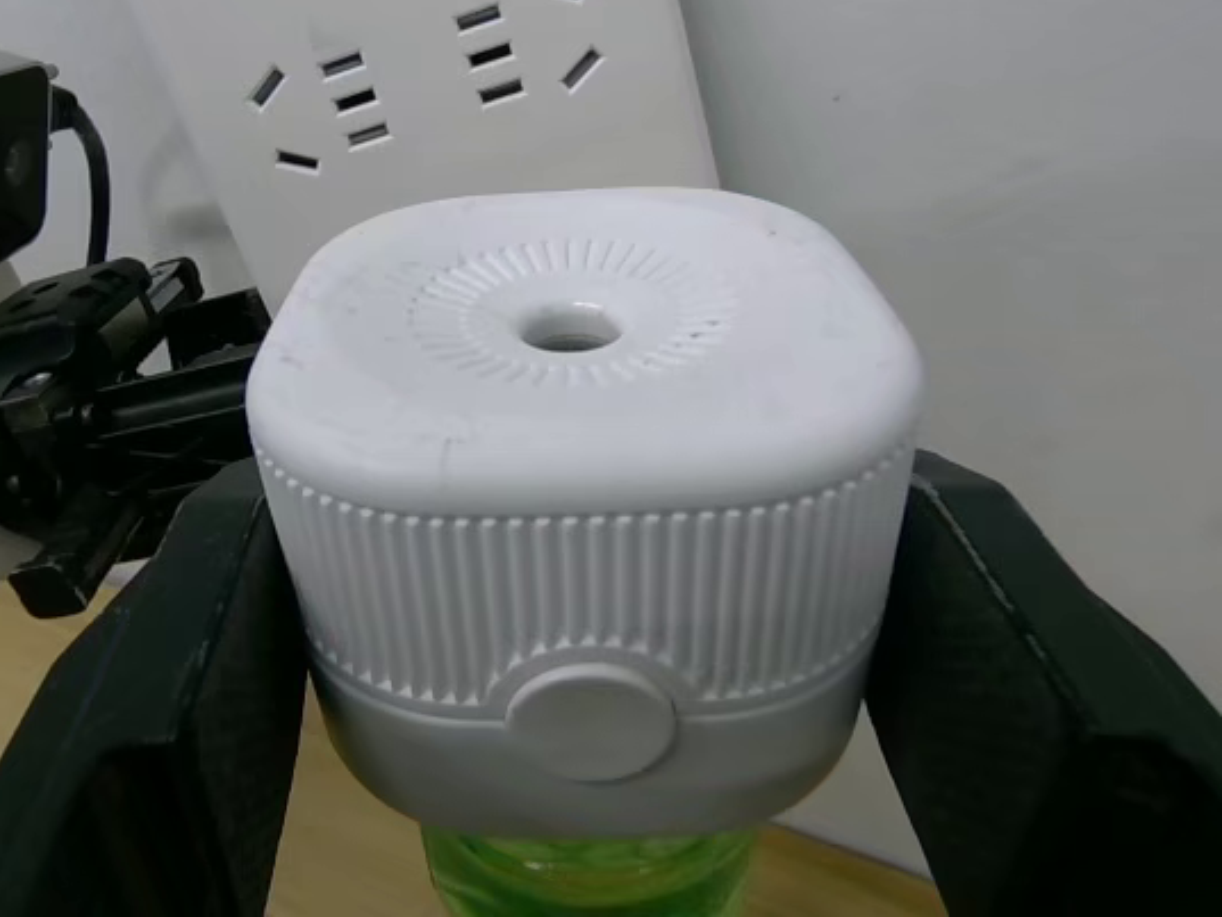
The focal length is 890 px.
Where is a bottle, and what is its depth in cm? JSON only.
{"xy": [658, 877], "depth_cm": 8.5}
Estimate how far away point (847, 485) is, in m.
0.063
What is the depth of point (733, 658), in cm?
6.7
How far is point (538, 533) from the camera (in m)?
0.062
